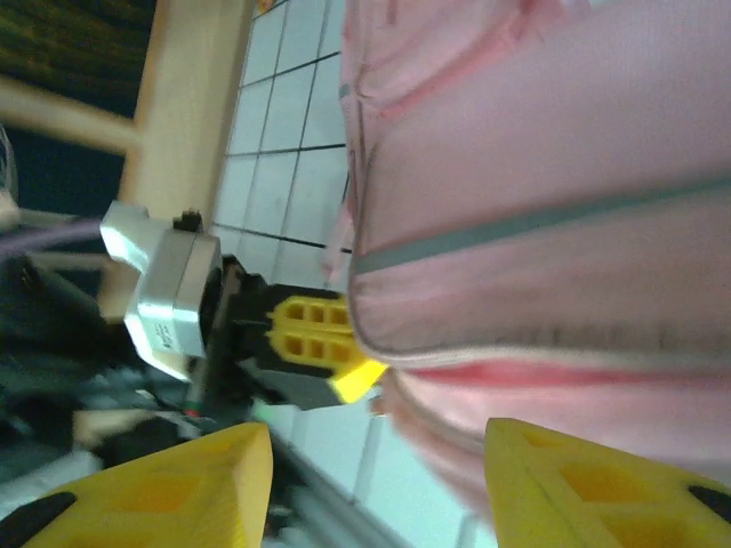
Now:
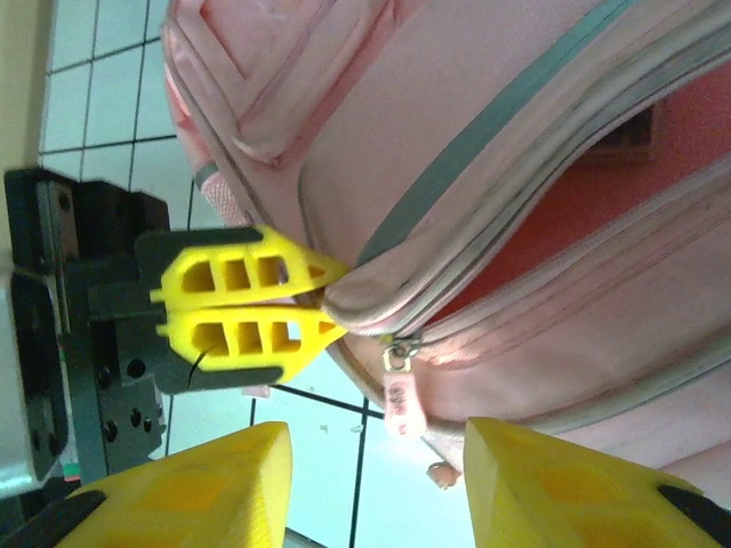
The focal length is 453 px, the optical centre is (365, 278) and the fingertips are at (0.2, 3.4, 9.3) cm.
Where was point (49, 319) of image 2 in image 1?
[212, 317]
